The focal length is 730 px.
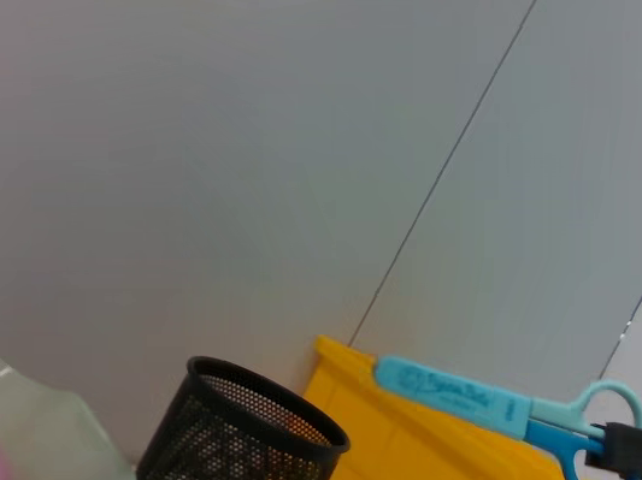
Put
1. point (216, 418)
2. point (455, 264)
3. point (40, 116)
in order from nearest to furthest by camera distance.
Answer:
1. point (216, 418)
2. point (40, 116)
3. point (455, 264)

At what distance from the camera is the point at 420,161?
54.1 cm

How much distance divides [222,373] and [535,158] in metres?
0.37

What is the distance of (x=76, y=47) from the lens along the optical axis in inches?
14.69

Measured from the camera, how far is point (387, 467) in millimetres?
459

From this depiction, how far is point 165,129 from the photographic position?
0.41 meters

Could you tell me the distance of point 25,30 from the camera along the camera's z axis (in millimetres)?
357

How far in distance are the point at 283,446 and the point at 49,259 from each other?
0.597 feet

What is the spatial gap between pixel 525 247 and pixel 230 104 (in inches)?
13.24

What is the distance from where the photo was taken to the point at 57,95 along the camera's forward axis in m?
0.38

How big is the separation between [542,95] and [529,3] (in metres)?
0.08

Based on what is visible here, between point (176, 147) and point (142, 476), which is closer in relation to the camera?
point (142, 476)

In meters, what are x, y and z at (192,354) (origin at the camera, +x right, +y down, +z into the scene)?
(-0.083, 0.074, 0.474)

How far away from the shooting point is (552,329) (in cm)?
72.9

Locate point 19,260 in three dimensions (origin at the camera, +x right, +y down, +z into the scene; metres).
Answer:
(-0.158, 0.011, 0.390)

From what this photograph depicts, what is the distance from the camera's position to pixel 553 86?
1.984 feet

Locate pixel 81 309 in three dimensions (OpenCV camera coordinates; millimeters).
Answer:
(-135, 40, 419)

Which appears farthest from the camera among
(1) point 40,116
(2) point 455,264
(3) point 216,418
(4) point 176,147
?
(2) point 455,264

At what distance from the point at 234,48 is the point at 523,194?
31.0 cm

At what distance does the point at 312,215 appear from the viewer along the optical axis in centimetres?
49.6

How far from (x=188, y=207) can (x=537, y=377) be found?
45.5 cm

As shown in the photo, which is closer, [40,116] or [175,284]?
[40,116]

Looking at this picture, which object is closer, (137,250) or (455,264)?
(137,250)
